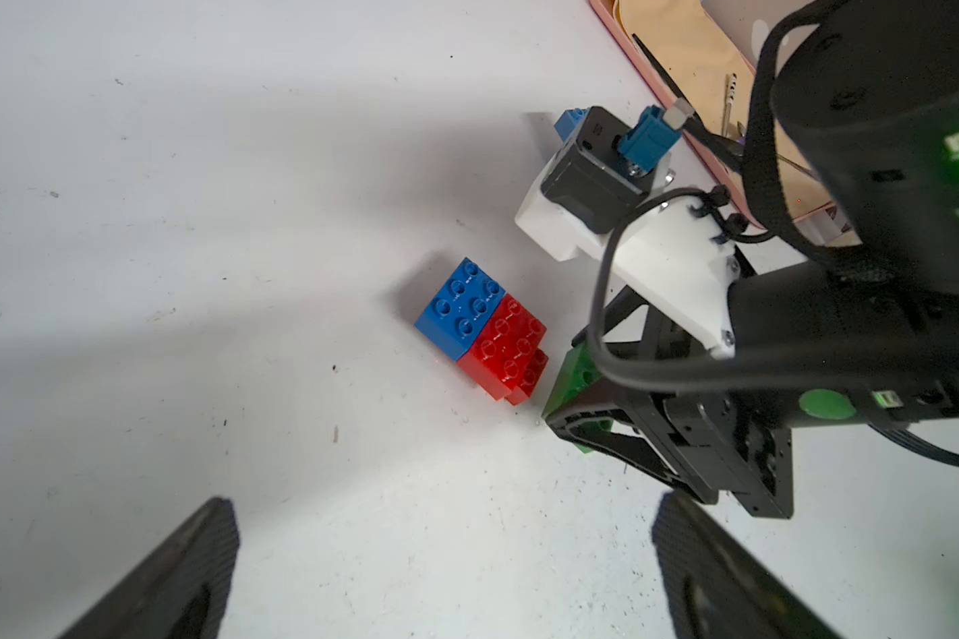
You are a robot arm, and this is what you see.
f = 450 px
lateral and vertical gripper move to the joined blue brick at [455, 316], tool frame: Right by 8 mm; down by 59 mm
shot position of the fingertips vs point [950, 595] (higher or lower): Higher
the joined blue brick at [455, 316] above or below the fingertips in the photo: Above
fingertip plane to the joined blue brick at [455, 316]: 156 mm
